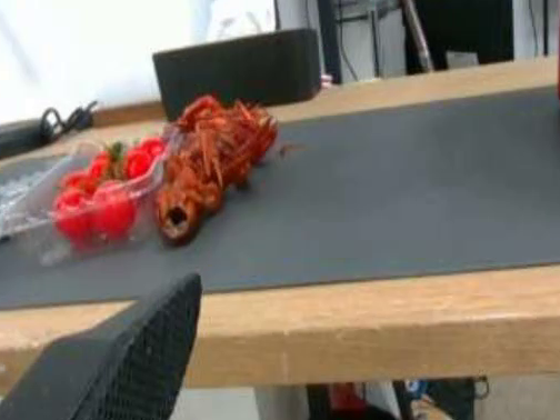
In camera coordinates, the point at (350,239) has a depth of 313 mm.
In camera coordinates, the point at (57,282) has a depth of 358 mm.
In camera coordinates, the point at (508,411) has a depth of 1341 mm.
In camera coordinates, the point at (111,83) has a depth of 979 mm.
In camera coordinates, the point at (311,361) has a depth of 241 mm.
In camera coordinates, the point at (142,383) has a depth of 98 mm.
